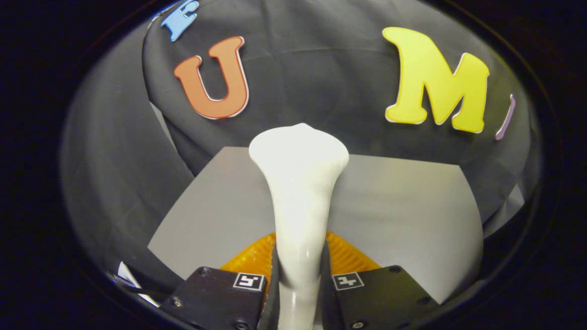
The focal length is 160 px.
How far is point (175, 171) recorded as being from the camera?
55.4 cm

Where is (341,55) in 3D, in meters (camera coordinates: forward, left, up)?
(0.250, -0.096, 0.266)

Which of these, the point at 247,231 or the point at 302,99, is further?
the point at 302,99

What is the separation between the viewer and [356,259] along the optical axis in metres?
0.082

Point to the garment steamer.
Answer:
[298,186]

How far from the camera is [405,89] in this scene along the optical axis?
0.261m

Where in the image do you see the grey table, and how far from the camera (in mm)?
(409, 211), 139 mm

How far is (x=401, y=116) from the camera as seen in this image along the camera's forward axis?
0.319 metres

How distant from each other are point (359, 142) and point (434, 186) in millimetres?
277

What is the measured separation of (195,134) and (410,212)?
0.629 m

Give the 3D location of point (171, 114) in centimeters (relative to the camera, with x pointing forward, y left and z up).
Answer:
(44.0, 45.5, 21.3)

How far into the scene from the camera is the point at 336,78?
0.971ft

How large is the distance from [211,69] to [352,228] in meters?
0.496

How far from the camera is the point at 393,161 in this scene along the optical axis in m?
0.205

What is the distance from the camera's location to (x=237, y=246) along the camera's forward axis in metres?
0.142

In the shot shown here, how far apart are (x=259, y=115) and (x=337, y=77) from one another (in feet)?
0.745

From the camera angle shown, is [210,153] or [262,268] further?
[210,153]

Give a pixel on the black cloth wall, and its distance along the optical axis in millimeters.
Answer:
[328, 70], 286 millimeters

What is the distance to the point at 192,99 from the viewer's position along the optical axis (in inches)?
15.48

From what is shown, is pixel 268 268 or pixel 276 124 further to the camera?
pixel 276 124
